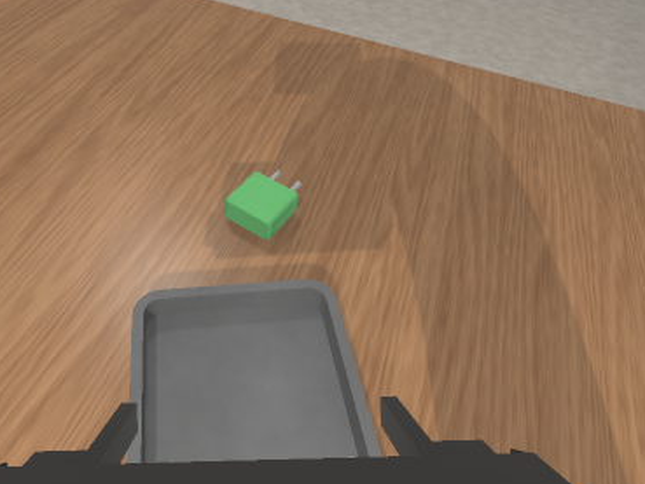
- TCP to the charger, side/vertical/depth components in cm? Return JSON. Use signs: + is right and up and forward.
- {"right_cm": 0.4, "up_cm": 7.0, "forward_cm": 19.4}
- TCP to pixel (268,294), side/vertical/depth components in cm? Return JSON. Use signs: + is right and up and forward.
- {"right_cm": 0.7, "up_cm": 1.3, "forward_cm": 15.0}
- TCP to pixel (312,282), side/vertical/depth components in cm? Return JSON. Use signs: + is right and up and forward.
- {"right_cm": 3.5, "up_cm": 2.1, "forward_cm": 15.3}
